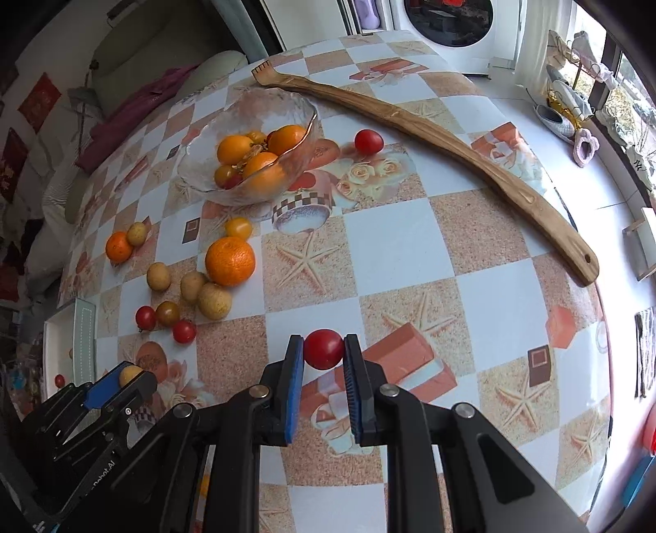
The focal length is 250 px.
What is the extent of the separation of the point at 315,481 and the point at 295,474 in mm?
15

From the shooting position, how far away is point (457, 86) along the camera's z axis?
7.69 inches

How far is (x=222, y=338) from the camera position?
178 mm

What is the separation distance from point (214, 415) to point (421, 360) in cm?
12.0

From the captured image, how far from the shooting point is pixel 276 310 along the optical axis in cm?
17.3

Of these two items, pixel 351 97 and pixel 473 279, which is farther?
pixel 351 97

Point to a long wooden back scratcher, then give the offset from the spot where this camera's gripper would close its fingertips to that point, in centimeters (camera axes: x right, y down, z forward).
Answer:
(430, 135), offset (9.1, -15.9, 4.4)

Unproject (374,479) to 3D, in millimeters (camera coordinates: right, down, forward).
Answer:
(34, 128, 122)

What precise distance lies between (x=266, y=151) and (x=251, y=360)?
6.61 inches

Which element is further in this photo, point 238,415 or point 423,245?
point 423,245

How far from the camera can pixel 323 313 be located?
0.165 m

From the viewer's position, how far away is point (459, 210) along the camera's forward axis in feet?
0.527

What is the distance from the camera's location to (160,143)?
1.034ft

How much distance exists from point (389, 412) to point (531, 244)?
6.53 inches

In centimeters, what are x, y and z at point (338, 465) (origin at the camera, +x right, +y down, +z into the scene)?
(1.1, 12.0, 13.0)

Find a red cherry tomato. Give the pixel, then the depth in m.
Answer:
(323, 349), 0.115 m

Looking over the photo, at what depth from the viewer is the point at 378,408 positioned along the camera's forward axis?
0.230 feet

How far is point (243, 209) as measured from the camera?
21.0 cm
